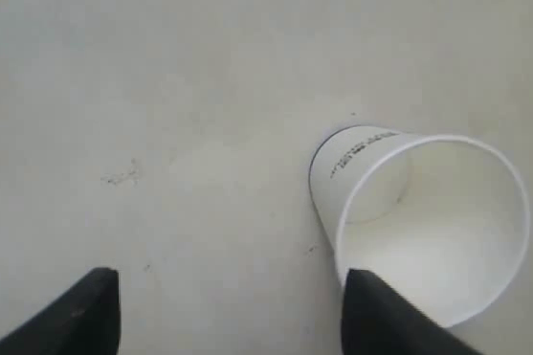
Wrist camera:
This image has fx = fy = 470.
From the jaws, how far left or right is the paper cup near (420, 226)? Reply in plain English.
For the fingers to line up with the paper cup near (420, 226), the hand should shift 87 millimeters right.

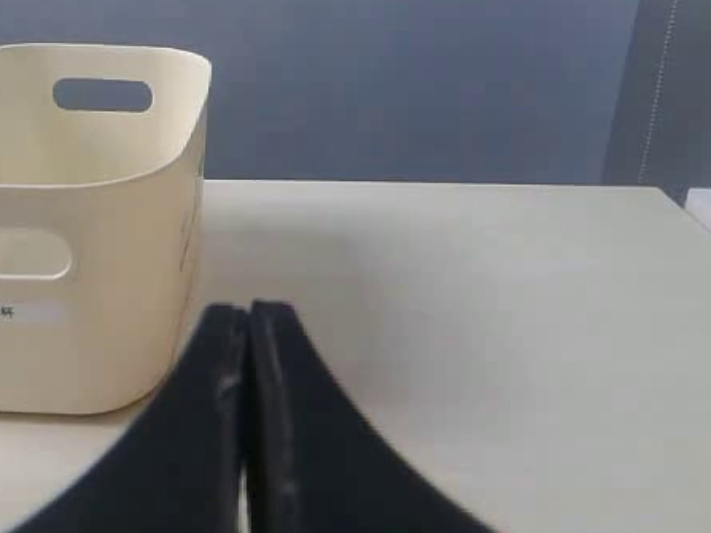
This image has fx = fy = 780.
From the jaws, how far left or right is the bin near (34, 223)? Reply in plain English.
For the fingers to line up with the bin near (34, 223), the hand should shift 98 millimeters left.

